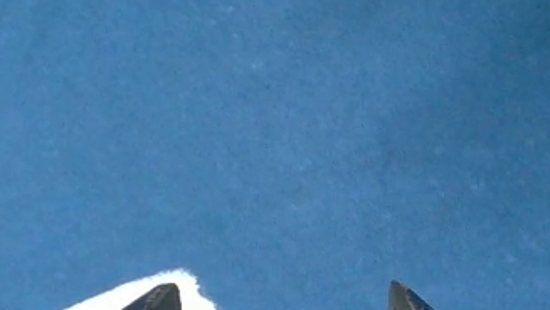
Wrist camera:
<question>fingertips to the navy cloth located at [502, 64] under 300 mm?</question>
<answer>yes</answer>
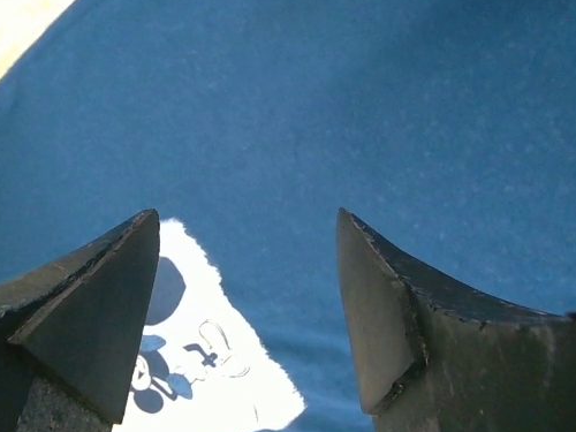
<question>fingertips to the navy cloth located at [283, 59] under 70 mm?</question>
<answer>no</answer>
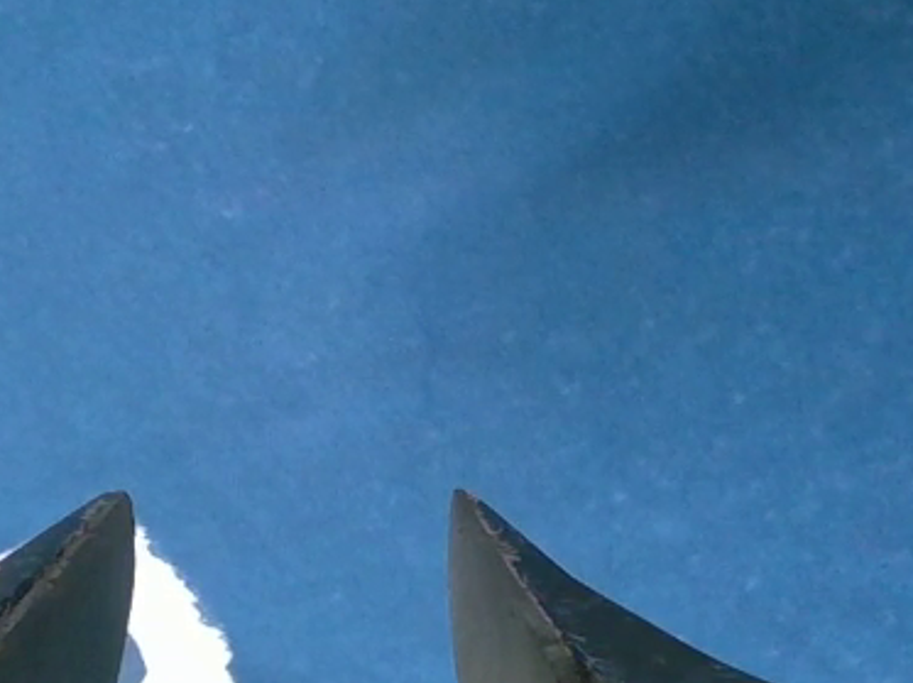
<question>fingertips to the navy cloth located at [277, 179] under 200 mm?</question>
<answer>yes</answer>
